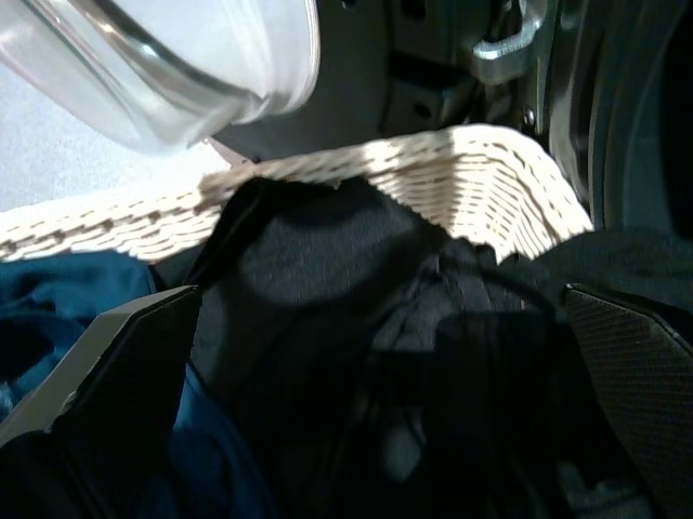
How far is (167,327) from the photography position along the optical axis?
0.085 metres

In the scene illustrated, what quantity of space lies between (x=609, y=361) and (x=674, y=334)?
1.8 cm

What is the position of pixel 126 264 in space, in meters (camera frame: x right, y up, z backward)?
(-0.095, -0.003, -0.183)

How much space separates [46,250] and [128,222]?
39 mm

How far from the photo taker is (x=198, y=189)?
0.590ft

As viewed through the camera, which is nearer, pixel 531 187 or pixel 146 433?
pixel 146 433

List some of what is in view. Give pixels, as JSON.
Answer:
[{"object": "black garment", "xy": [326, 315]}]

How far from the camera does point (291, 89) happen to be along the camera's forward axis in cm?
20.3

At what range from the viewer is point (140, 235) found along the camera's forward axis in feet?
0.615

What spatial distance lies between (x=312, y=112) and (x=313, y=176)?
0.058 m

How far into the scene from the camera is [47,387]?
0.198 feet

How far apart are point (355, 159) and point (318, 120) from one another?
58 millimetres

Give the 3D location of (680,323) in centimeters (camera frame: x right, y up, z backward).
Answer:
(5.8, -1.1, -7.2)

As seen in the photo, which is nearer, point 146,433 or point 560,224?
point 146,433

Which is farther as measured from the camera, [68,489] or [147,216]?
[147,216]

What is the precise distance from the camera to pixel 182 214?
185mm

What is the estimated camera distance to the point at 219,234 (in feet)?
0.578

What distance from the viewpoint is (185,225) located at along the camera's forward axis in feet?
0.623
